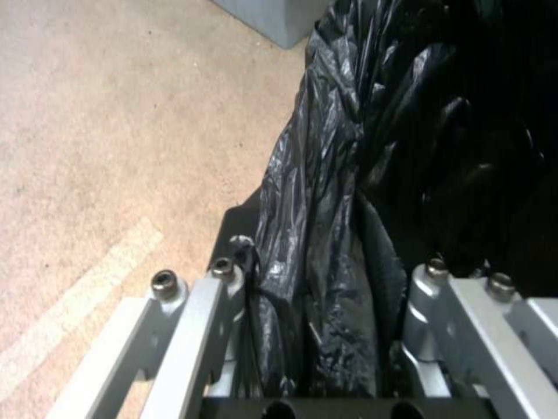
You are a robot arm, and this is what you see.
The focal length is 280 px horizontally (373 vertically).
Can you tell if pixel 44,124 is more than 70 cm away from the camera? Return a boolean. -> False
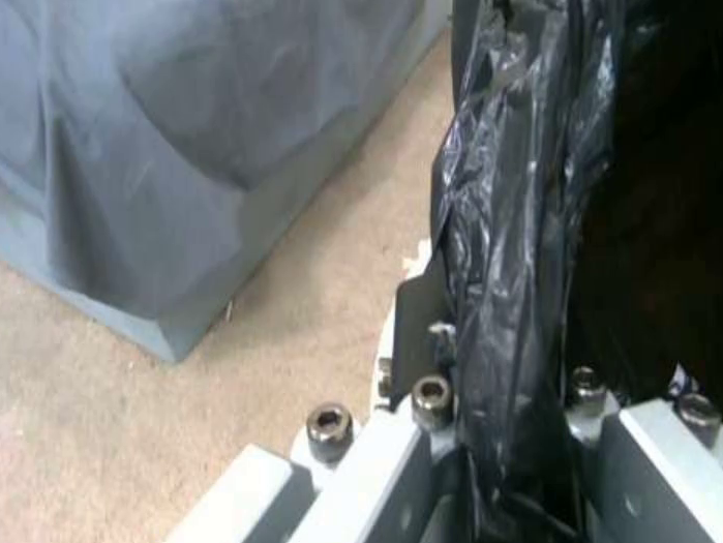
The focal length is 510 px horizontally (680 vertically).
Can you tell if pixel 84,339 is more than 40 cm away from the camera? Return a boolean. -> True
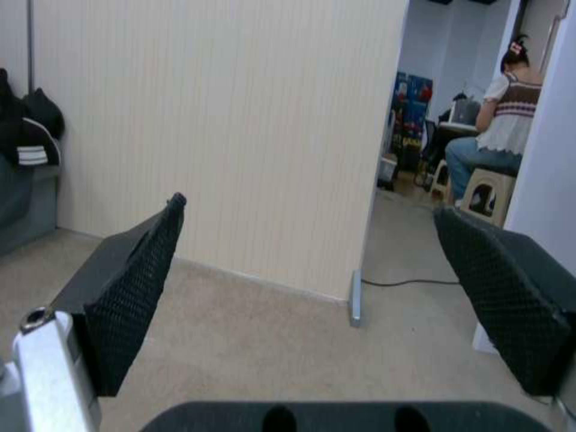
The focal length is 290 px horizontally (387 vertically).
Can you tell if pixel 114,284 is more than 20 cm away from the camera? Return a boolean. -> False
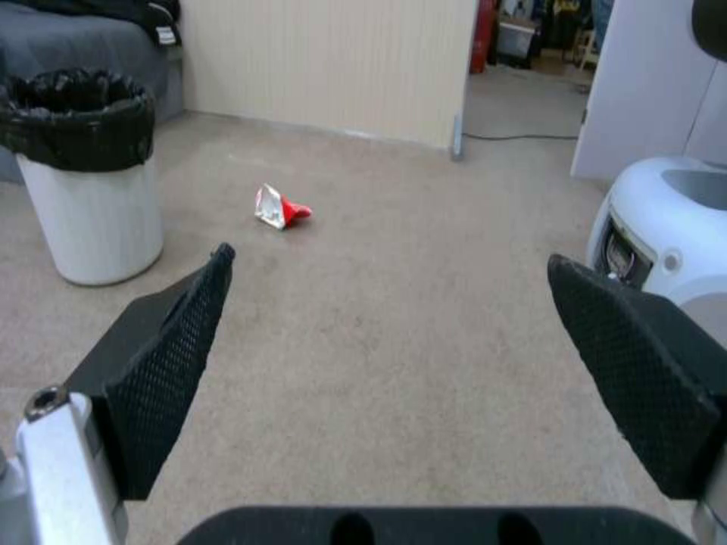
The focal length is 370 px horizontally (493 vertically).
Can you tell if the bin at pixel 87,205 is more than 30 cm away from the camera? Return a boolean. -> True
